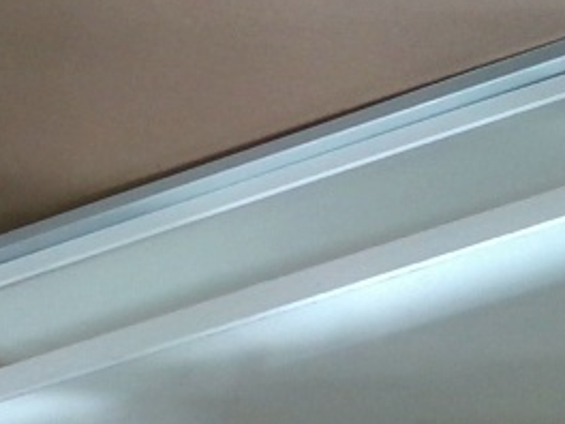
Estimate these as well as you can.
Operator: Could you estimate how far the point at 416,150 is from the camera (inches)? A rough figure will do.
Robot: 10 in.
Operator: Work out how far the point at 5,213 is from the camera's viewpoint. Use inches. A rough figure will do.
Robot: 11 in.
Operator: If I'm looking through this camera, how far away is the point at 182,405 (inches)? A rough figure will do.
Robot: 8 in.
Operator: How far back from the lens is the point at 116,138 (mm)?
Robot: 268 mm.
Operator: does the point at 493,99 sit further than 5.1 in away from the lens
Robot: Yes.
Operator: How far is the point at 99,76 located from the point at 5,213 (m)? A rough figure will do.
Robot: 0.06 m.
